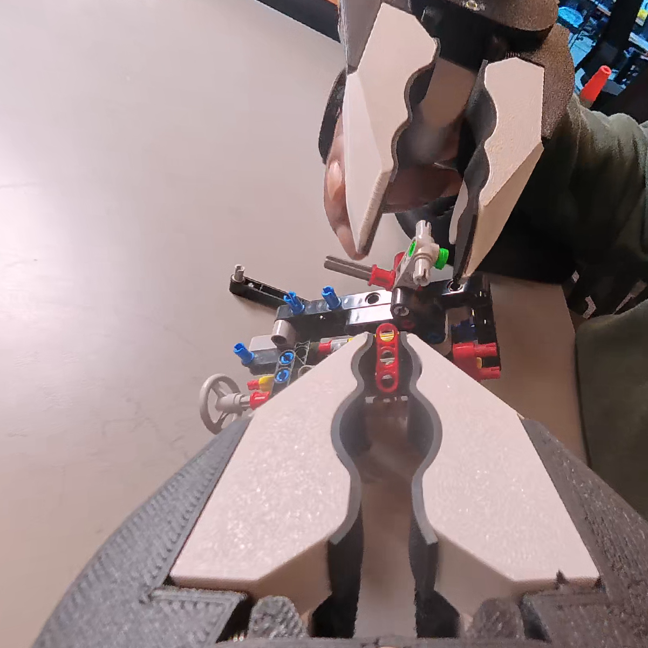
Measure how far the point at x=449, y=117 and the point at x=551, y=148 are from each other. Measure in millimetres. Number only.

145

Could you check which is nearer to the camera, the point at x=383, y=565 or the point at x=163, y=21?

point at x=383, y=565

Distance of the point at x=19, y=135 from the lens? Measure in millimetres. Number only.

291

In this photo, does the point at x=551, y=148 lie less than 700 millimeters from the point the shot was taken from?

Yes

Say the depth of the point at x=389, y=581. Measure in millimetres. Number only.

164

State how much farther from the camera the point at x=449, y=117 is than the point at x=394, y=315. Measure in millimetres. Number only.

66

